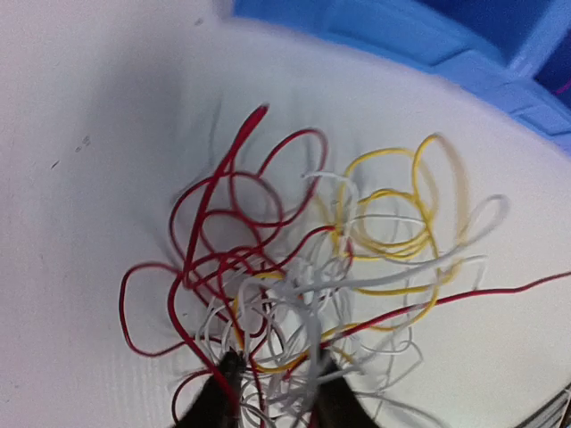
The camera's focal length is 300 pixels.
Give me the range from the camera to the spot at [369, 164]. 15.5 cm
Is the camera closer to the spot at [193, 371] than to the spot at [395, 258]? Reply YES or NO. YES
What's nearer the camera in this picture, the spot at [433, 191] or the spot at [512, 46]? the spot at [512, 46]
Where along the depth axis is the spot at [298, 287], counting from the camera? 13.7 cm
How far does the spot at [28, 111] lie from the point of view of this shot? 11.2 cm
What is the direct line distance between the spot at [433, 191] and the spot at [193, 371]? 16.7 cm
